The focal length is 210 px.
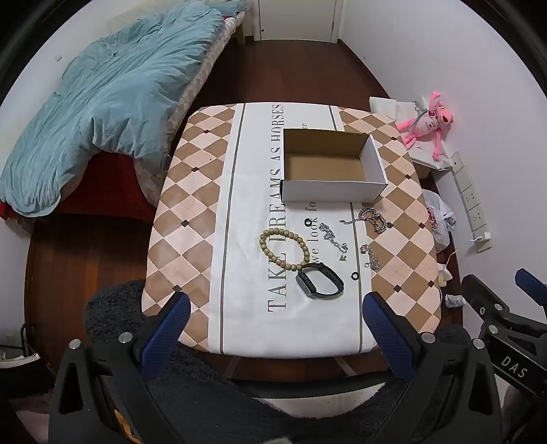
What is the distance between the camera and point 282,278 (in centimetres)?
32.8

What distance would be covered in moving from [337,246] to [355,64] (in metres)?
1.988

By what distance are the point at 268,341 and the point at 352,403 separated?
20.2cm

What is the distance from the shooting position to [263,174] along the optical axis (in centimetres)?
39.6

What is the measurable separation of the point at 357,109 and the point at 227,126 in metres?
1.084

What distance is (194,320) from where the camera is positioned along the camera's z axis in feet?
0.994

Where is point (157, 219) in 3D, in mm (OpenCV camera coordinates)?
(-230, -26, 365)

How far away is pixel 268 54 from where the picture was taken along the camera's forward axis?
141.7cm

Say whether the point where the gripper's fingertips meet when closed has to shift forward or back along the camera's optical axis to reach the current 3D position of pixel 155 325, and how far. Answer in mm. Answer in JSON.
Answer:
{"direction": "back", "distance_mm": 57}

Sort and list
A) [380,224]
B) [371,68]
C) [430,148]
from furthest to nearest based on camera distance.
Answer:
[371,68] → [430,148] → [380,224]

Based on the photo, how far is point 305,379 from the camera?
62.8 centimetres

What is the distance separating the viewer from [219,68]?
1.330 m

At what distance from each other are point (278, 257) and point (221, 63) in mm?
1919

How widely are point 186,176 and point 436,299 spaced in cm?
56.4

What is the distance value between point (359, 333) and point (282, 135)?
0.360 m

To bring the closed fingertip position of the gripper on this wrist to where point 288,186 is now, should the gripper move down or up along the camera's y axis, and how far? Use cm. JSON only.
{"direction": "up", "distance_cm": 10.7}

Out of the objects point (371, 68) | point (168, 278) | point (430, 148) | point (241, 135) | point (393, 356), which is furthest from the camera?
point (371, 68)

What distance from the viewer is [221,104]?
1.126 m

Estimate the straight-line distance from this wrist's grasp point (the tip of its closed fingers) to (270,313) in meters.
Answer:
0.201

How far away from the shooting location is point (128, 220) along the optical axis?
0.849 meters

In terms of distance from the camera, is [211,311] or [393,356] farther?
[211,311]

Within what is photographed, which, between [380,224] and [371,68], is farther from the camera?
[371,68]

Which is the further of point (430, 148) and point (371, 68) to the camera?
point (371, 68)

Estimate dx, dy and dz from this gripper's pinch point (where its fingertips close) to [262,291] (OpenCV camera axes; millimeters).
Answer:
(-21, 58, 190)

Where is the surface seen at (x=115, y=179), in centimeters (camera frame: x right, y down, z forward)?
(-45.9, -15.2, 46.2)

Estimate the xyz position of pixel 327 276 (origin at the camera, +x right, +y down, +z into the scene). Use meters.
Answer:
(0.084, 0.070, 0.325)

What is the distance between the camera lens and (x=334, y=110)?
0.469 m
